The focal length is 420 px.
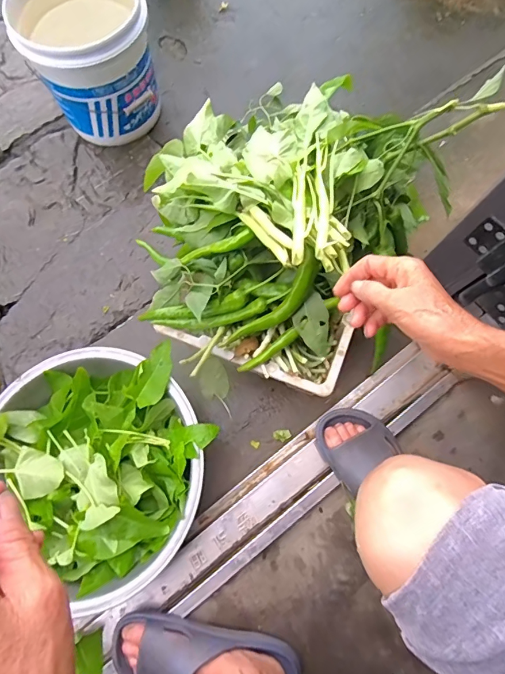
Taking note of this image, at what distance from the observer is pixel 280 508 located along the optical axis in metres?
0.645

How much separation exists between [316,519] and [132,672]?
0.314 metres

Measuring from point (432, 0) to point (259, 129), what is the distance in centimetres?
83.8

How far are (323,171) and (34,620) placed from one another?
1.726 ft

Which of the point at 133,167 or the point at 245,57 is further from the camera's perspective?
the point at 245,57

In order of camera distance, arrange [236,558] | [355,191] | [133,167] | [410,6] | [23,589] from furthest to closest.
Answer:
[410,6] > [133,167] > [236,558] > [355,191] > [23,589]

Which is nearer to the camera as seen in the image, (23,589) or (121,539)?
(23,589)

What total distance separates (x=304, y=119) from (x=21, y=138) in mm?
757

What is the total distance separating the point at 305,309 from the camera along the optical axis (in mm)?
585

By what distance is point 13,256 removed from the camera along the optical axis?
88.7 cm

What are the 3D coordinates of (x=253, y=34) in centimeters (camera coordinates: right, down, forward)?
(0.2, -80.6, 108.1)

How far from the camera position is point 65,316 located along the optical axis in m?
0.851

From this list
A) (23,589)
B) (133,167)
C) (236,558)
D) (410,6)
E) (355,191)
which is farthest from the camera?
(410,6)

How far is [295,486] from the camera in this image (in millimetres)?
652

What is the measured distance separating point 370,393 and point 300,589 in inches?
12.25

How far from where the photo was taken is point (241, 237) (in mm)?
548

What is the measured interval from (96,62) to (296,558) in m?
0.926

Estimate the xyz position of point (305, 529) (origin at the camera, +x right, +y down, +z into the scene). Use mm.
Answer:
(81, 292, 649)

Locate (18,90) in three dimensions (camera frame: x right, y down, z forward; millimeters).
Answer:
(-591, -624, 1028)

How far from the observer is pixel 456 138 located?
0.831m

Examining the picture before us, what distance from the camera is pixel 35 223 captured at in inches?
35.56

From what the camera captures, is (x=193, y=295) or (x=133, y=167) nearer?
(x=193, y=295)

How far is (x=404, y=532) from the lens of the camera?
27.1cm
